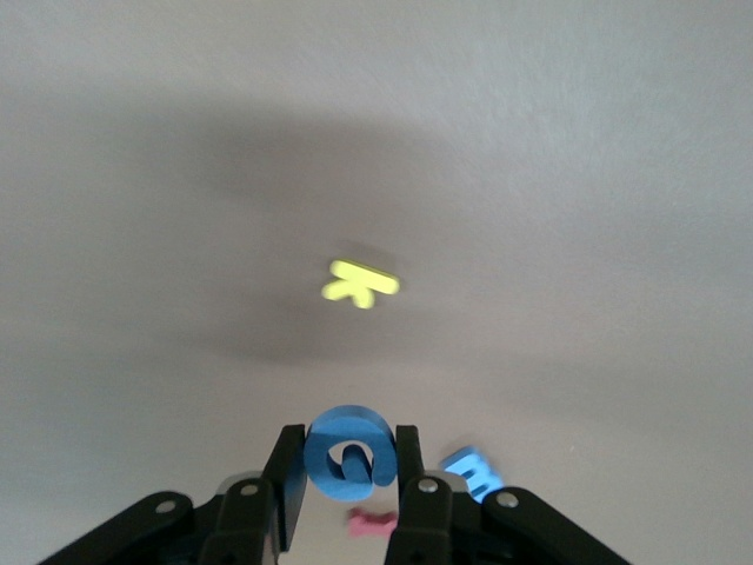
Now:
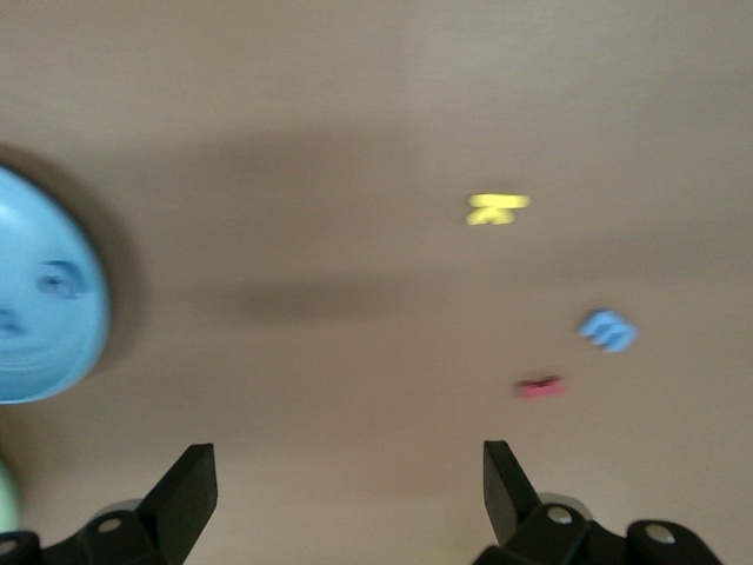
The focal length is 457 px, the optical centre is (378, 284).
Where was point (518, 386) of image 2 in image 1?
[353, 516]
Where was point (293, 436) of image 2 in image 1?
[48, 499]
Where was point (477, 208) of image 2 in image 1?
[338, 279]
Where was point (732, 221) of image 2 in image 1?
[661, 387]
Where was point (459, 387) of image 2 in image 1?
hidden
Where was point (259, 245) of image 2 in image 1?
[38, 243]
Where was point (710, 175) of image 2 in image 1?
[647, 322]
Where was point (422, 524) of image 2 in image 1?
out of view
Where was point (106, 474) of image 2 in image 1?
out of view
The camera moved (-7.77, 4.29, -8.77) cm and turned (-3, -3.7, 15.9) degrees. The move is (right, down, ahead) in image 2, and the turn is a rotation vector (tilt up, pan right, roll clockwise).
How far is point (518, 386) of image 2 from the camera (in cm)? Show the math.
Same point in image 1: (353, 516)
Lens distortion: small
With the camera's turn undone = (353, 516) rotated by (3, 3.7, -15.9) degrees = (442, 482)
Disparity in y = 482 - 386 = 96 px
Pixels from centre = 482 - 284 = 198 px
Depth = (focal length * move down - pixels from centre * move ahead) / disparity = (457 * 4.29 - 198 * (-8.77)) / 96 = (1960.53 - (-1736.46)) / 96 = 3696.99 / 96 = 38.5 cm
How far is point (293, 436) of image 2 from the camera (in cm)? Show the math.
Same point in image 1: (48, 499)
Lens distortion: small
With the camera's turn undone = (48, 499) rotated by (3, 3.7, -15.9) degrees = (161, 536)
Disparity in x = 161 - 293 = -132 px
Pixels from centre = 161 - 378 = -217 px
Depth = (focal length * move right - pixels from centre * move ahead) / disparity = (457 * (-7.77) - (-217) * (-8.77)) / (-132) = (-3550.89 - 1903.09) / (-132) = -5453.98 / (-132) = 41.3 cm
